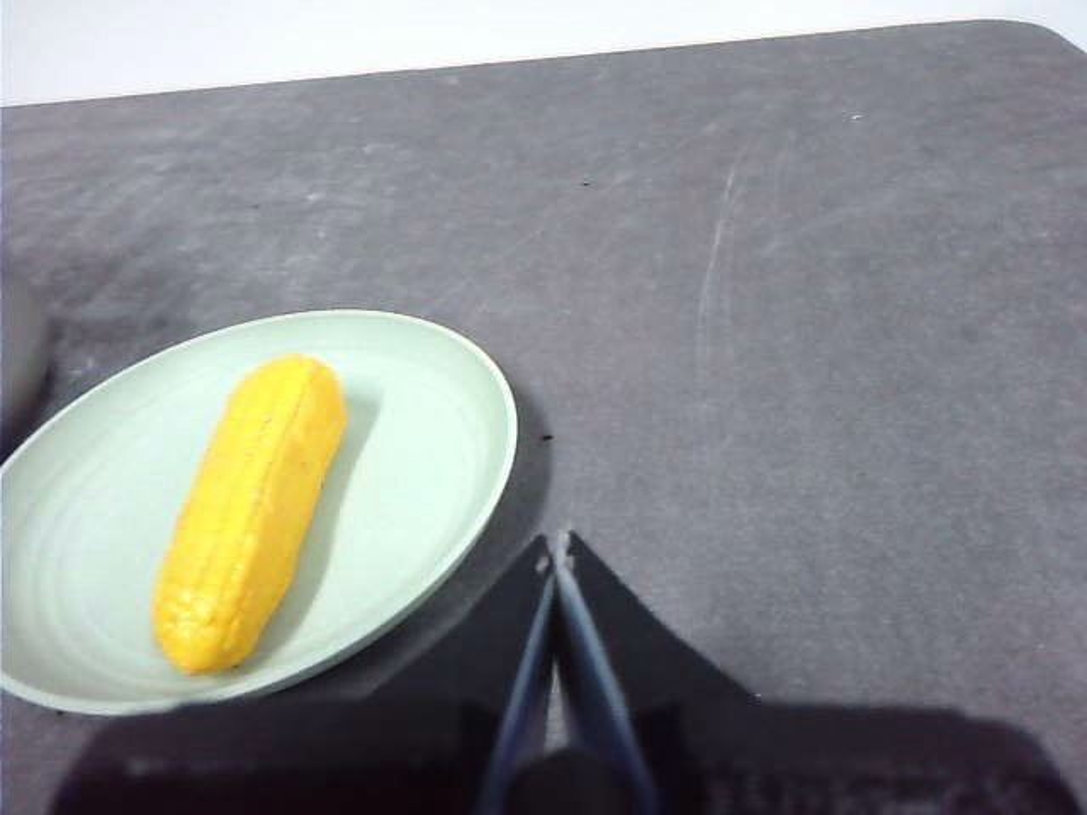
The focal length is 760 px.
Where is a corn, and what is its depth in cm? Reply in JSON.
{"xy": [228, 567], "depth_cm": 23.2}
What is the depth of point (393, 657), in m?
0.243
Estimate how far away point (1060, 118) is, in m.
0.503
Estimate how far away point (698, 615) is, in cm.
24.4
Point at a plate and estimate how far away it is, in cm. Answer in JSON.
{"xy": [95, 484], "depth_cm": 31.2}
